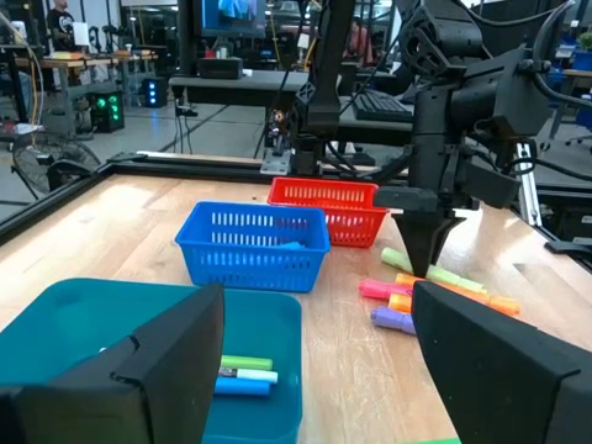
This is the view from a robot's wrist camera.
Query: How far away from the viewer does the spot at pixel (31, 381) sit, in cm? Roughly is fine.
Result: 26 centimeters
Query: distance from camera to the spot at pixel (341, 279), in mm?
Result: 462 millimeters
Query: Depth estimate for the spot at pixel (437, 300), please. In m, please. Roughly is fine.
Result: 0.09 meters
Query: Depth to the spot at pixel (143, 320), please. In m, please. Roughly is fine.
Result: 0.31 meters
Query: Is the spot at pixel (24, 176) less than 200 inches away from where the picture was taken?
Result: yes
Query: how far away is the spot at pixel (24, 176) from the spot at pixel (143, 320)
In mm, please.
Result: 2711 millimeters
